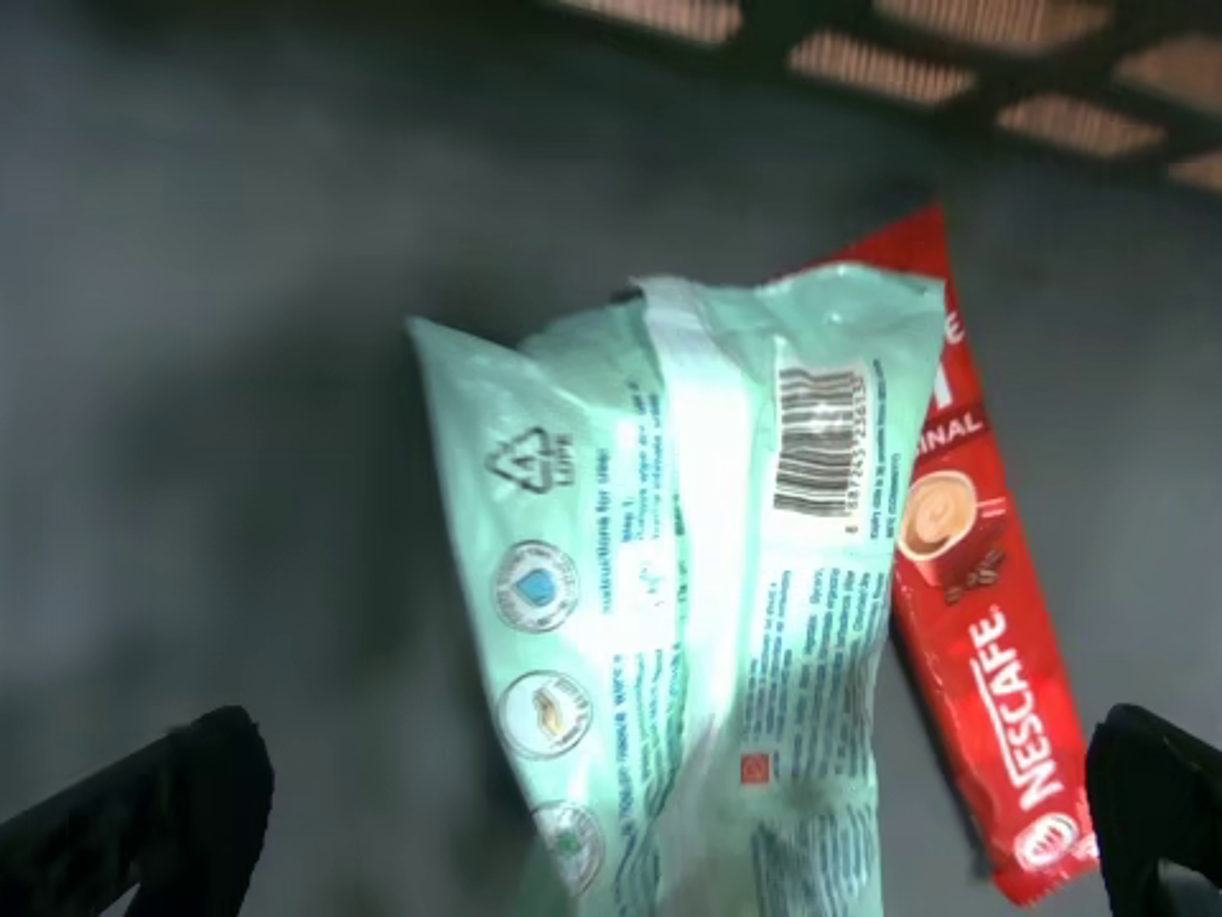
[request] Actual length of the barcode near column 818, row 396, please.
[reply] Approximately 2.2 cm.
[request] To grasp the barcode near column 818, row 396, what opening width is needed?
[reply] Approximately 1.3 cm.
